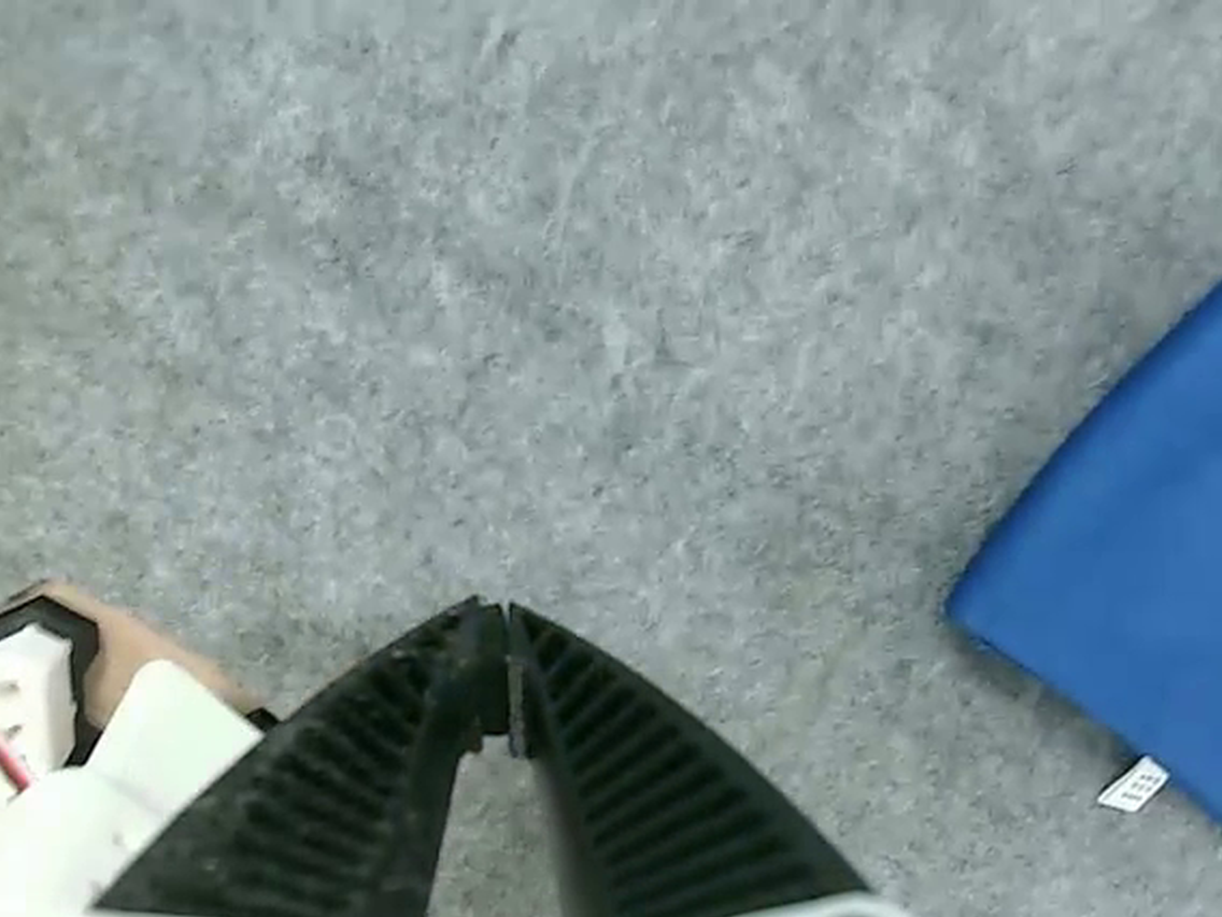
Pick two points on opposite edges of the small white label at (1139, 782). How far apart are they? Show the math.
True size: about 1.8 cm
Endpoints: (1111, 808), (1161, 764)
Apparent size = sqrt((1161 - 1111)^2 + (808 - 764)^2) = 67 px
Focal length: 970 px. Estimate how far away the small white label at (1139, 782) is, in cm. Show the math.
Depth = focal length * true size / apparent size = 970 * 1.8 / 67 = 26.1 cm
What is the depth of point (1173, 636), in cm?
24.5
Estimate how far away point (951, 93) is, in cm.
20.6
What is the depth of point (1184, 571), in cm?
24.0
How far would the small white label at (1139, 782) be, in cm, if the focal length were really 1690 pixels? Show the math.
Depth = focal length * true size / apparent size = 1690 * 1.8 / 67 = 45.4 cm
